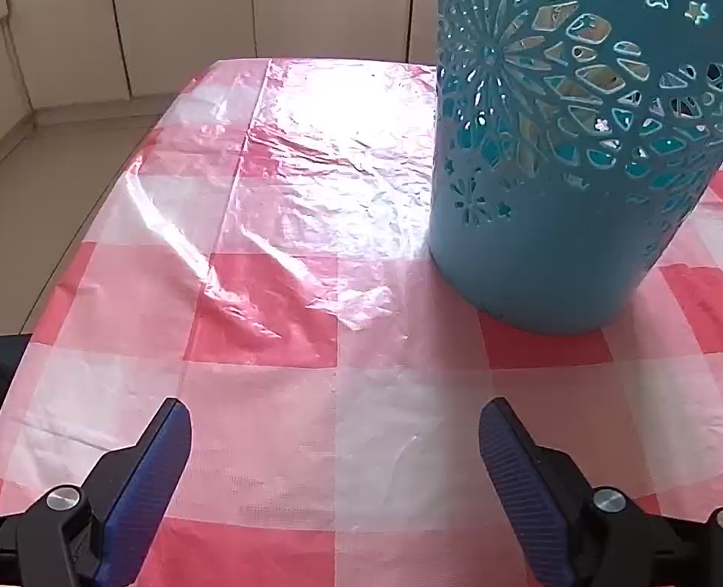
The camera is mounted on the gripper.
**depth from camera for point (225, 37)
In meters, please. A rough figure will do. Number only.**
0.98

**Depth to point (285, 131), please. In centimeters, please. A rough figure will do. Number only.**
26

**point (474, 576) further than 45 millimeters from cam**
yes

